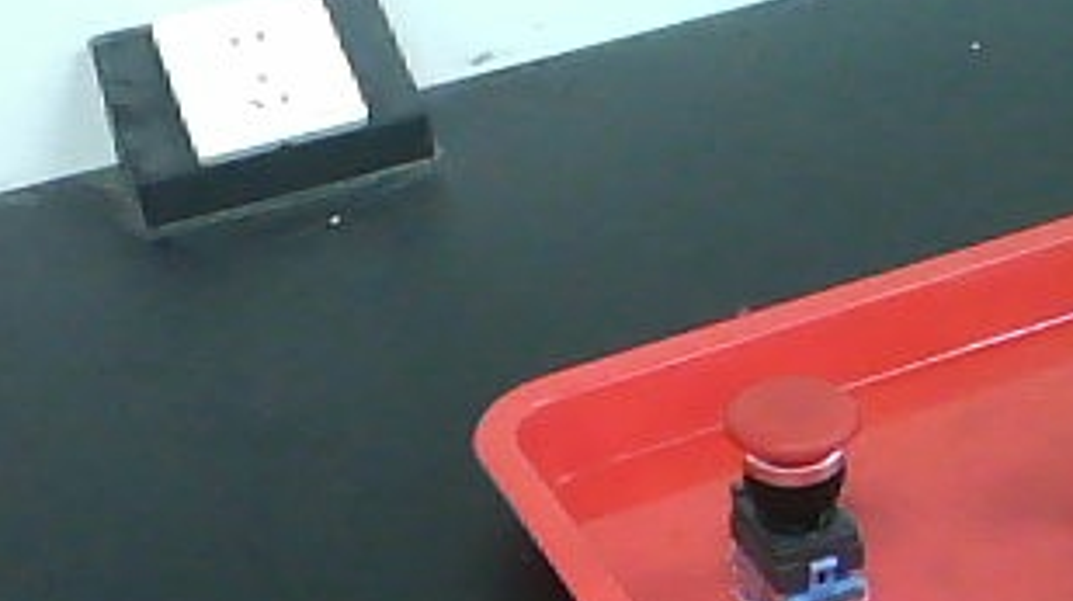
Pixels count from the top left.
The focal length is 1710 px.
- width of the red cap in scene: 0.034 m.
